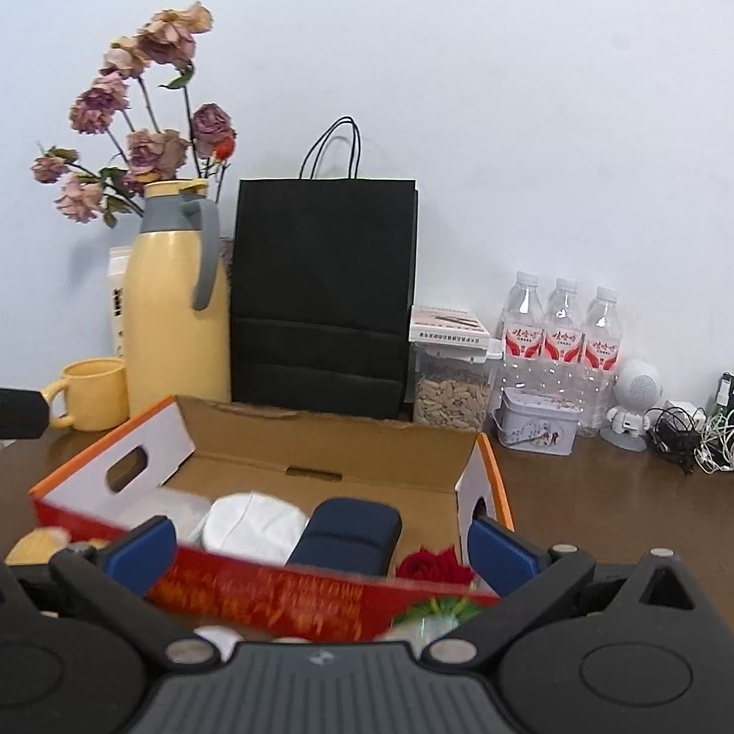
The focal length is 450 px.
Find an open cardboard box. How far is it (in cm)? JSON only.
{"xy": [483, 480], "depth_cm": 35.8}
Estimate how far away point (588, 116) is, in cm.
47.8
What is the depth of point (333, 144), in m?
0.60
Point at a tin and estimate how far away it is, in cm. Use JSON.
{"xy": [537, 429], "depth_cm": 53.5}
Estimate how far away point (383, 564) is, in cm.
30.5
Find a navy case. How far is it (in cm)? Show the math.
Pixel: (353, 531)
Opposite edges: (305, 528), (397, 543)
Size in pixels = sqrt((397 - 305)^2 + (543 - 528)^2) = 93 px
Physical size ≈ 7.1 cm
Distance from the camera = focal length * physical size / size in pixels = 450 * 7.1 / 93 = 34.4 cm
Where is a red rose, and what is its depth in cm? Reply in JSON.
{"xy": [435, 567], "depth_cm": 27.6}
